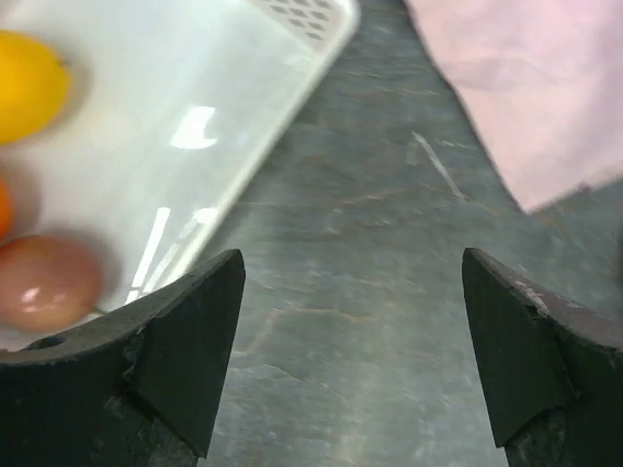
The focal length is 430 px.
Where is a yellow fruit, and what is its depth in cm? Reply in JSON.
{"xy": [35, 80], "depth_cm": 24.9}
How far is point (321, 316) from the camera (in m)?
0.328
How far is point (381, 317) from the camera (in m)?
0.337
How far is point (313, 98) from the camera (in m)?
0.323
